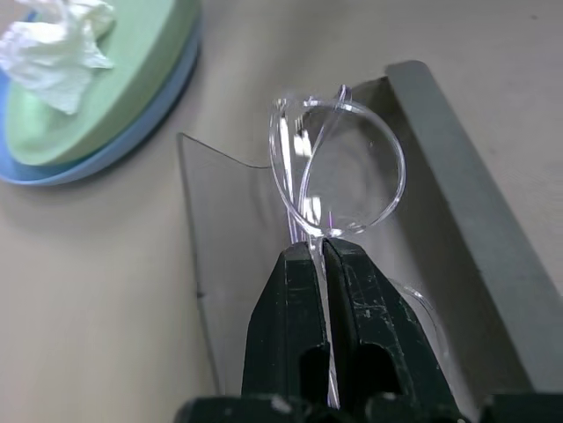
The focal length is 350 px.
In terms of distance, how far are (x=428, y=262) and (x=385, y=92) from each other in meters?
0.070

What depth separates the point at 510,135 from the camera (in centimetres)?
13.4

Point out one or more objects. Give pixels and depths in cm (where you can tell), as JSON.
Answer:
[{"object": "clear glasses", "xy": [339, 167]}, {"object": "light blue plate", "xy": [53, 170], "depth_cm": 22.1}]

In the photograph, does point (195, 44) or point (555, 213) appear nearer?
point (555, 213)

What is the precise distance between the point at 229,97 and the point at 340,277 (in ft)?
0.495

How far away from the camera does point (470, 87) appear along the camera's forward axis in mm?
145

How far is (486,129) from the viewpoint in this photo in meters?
0.138

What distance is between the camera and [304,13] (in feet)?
0.648

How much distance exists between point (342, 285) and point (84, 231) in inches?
7.48

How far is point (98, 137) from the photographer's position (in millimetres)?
206

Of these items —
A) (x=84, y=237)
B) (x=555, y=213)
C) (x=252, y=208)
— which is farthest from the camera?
(x=84, y=237)

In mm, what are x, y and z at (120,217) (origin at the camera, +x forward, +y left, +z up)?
(201, 93, -2)

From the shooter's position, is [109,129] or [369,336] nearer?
[369,336]

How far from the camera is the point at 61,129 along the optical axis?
0.719 feet

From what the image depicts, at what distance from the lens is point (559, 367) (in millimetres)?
90

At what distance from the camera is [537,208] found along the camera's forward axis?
12.2 cm

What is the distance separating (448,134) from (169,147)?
0.482 ft

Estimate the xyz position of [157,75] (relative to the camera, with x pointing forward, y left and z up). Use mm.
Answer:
(202, 73, 81)
